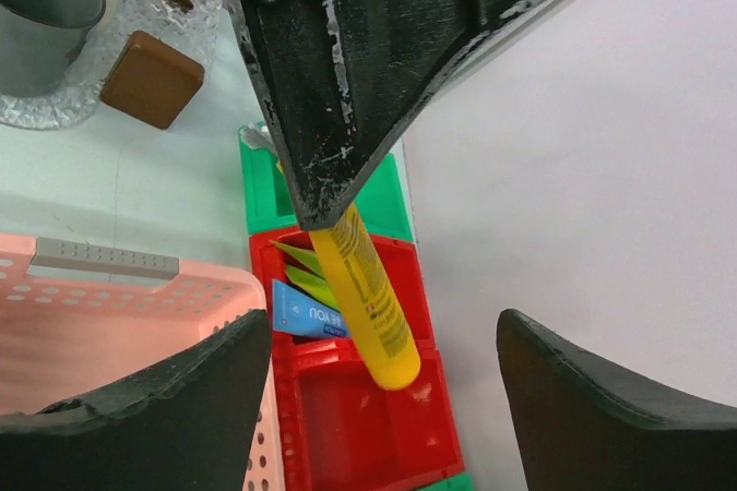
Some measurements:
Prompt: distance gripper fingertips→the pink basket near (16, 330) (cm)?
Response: approx. 28.0 centimetres

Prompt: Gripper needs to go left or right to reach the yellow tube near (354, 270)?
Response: left

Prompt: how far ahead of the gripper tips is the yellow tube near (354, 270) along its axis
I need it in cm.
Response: approx. 4.0 centimetres

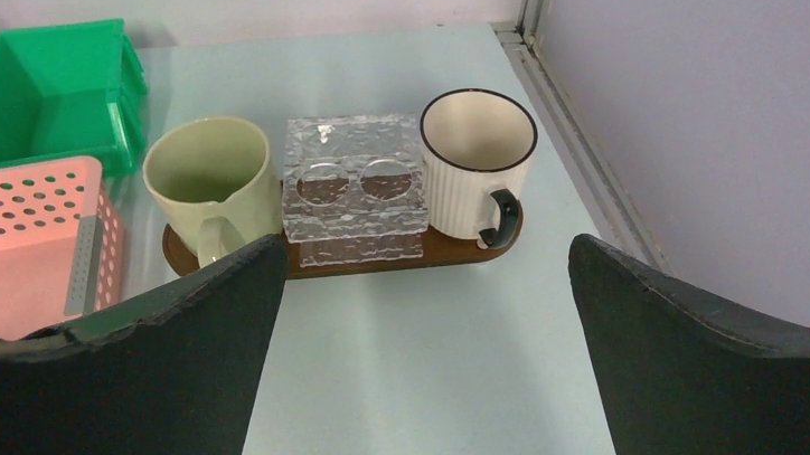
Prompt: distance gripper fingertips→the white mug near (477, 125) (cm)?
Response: approx. 25.9 centimetres

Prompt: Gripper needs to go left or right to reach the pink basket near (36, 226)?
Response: left

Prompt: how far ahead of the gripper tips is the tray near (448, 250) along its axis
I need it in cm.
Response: approx. 13.3 centimetres

